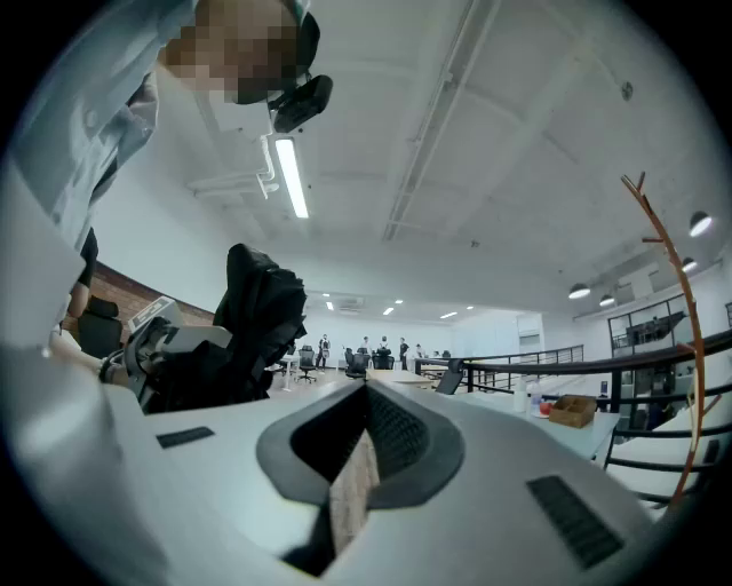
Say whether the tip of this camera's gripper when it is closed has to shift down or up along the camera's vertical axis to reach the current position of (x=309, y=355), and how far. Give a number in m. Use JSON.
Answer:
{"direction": "down", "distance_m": 1.918}

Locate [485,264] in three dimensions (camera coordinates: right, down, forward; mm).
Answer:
(3075, -747, 3993)

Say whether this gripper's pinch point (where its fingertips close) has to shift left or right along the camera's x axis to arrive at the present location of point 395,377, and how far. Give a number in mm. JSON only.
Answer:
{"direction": "right", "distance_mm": 427}

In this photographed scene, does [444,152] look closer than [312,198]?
Yes

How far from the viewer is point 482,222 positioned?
10.539 feet

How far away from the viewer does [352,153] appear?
2.019 meters

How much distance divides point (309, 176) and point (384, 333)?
4.980 metres

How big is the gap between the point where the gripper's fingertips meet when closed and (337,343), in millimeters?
5772

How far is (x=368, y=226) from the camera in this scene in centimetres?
351.2

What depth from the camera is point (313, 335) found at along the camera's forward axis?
17.993 ft

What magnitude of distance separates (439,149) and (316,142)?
1.709 metres

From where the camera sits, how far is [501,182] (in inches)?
88.59

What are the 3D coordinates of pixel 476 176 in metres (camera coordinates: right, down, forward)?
(1.790, -1.933, 2.262)

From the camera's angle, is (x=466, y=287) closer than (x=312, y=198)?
No

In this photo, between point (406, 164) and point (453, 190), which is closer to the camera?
point (406, 164)

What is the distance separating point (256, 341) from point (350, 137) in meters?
2.631

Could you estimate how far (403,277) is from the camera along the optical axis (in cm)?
380.1

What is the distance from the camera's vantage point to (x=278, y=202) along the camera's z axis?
2.606 meters

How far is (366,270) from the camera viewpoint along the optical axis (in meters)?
3.729

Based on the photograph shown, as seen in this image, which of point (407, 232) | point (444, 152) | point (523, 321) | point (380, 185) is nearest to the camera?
point (444, 152)

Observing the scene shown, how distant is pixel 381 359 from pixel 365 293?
5.986 feet

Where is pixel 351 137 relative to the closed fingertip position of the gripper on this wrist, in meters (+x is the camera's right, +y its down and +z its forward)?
(-0.208, -2.070, 1.678)

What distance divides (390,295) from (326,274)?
57.19 inches

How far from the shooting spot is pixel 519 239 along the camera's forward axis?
3422mm

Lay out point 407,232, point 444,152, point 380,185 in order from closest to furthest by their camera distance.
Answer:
point 444,152 → point 380,185 → point 407,232

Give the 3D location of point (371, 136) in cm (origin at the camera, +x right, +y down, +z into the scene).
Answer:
(3.6, -201.2, 176.6)

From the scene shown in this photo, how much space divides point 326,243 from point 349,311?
2.600 metres
